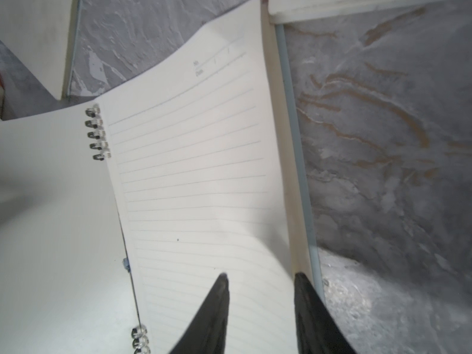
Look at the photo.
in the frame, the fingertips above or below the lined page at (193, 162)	below
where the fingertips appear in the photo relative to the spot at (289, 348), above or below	above
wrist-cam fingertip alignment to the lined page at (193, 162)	2 inches to the left, then 1 inch up
